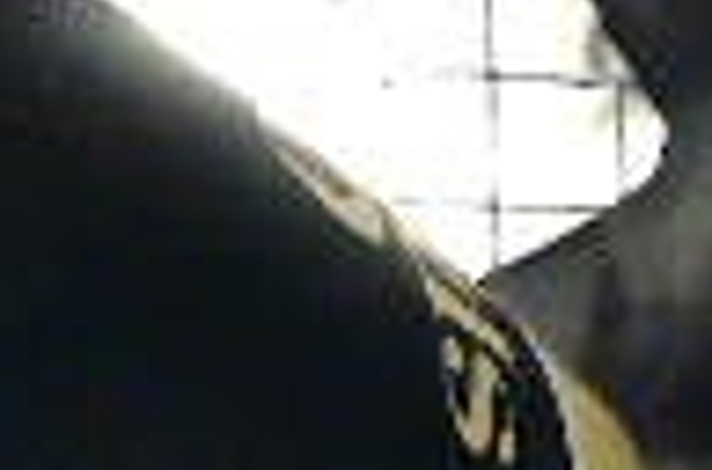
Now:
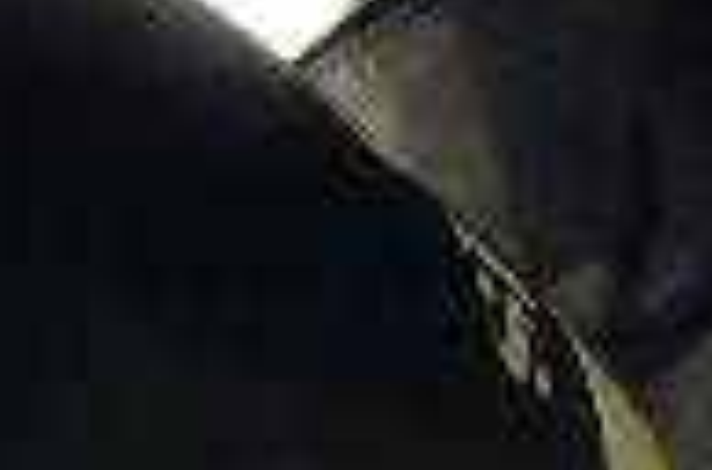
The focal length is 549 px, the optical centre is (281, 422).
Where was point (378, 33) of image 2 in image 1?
[499, 288]
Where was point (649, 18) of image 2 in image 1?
[700, 310]
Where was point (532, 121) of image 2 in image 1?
[599, 379]
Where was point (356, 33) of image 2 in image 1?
[481, 290]
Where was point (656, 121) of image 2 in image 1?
[694, 390]
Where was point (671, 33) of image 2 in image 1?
out of view
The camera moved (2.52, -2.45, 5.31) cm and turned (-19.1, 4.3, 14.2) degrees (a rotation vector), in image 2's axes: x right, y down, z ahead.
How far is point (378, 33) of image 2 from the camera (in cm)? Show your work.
Same point in image 1: (499, 288)
Lens distortion: too large to triangulate
Estimated depth ~ 17.9 cm
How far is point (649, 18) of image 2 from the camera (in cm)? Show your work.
Same point in image 1: (700, 310)
Lens distortion: too large to triangulate
Estimated depth ~ 13.9 cm
